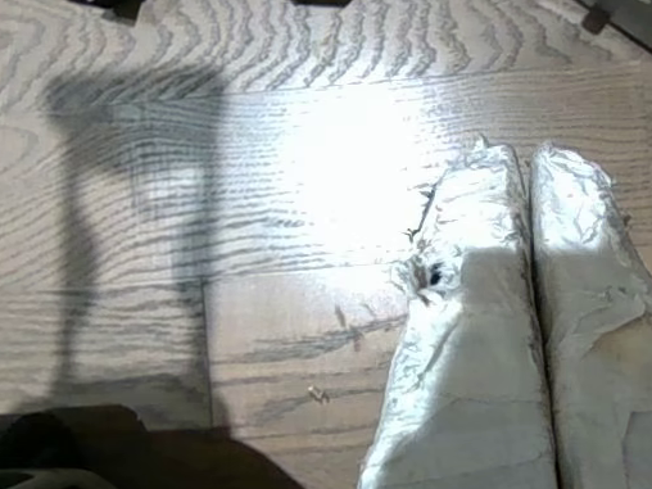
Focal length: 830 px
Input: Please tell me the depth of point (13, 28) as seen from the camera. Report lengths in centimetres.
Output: Looks like 64.3 cm.
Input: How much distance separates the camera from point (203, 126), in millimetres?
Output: The camera is 611 mm from point (203, 126).
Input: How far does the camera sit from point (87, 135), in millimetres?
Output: Depth: 630 mm.
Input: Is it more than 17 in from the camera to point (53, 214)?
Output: yes
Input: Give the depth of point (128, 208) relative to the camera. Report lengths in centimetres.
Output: Its depth is about 62.3 cm.
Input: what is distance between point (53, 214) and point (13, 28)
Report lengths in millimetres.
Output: Estimated: 141 mm.
